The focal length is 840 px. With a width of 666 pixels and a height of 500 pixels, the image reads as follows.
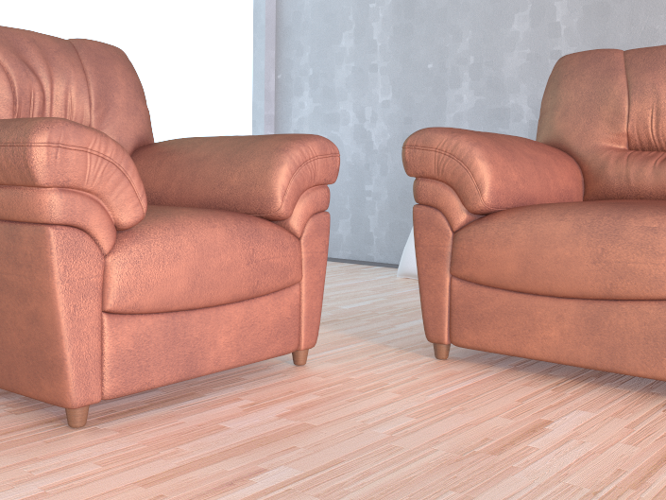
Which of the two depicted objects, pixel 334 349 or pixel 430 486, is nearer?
pixel 430 486

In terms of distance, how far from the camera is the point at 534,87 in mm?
3953

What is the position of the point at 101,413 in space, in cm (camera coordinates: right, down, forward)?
(-50, 35, 182)

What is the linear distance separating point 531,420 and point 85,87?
151 centimetres

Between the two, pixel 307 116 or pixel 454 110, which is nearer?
pixel 454 110

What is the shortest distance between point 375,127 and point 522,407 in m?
2.84

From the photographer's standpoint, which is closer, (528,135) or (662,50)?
(662,50)

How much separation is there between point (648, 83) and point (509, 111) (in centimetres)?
143

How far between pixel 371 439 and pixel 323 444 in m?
0.10

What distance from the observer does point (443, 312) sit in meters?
2.32

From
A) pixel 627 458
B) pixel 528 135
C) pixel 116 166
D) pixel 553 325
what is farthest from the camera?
pixel 528 135

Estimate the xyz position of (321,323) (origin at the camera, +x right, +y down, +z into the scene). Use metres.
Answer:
(-0.04, 0.25, 2.89)

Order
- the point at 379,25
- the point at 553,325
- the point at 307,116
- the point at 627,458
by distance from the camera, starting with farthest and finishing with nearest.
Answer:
the point at 307,116, the point at 379,25, the point at 553,325, the point at 627,458

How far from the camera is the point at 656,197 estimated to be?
98.9 inches

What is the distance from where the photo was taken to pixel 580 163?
2.73 m

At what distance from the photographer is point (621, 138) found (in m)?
2.68

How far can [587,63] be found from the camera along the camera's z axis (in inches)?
111

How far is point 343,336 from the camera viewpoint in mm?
2670

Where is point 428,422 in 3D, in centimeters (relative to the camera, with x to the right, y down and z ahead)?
(20, 37, 179)

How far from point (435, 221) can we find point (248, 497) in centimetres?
114

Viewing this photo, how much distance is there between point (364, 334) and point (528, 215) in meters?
0.78

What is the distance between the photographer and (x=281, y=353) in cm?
216

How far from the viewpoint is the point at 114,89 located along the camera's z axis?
8.14 feet
